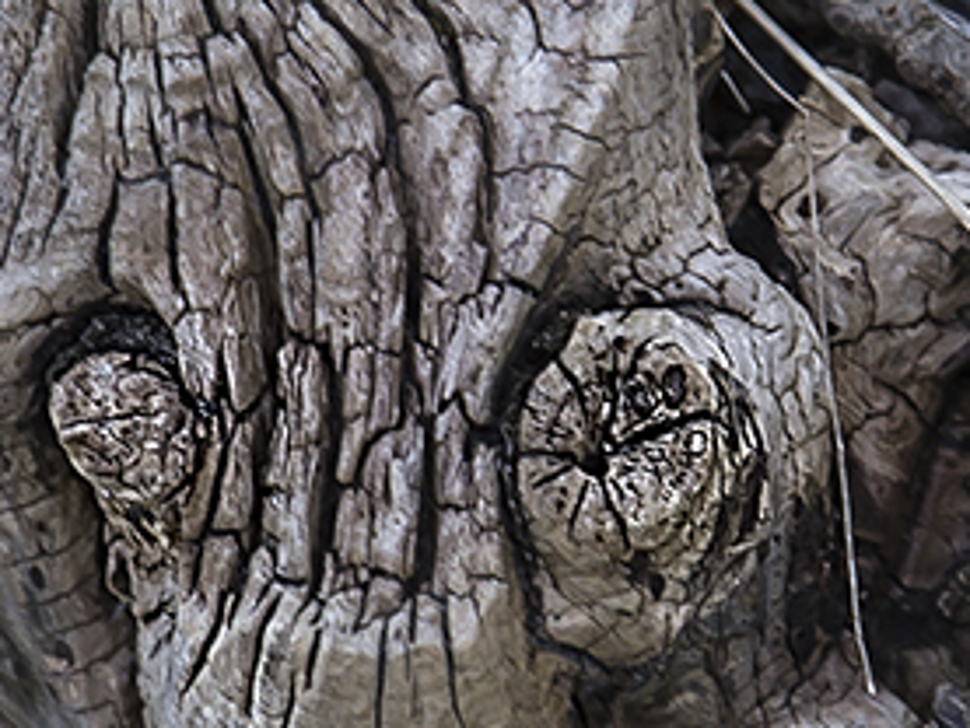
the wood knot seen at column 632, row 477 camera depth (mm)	306
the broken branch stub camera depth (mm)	329
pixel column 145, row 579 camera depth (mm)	331
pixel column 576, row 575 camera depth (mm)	311
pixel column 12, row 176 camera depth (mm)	326
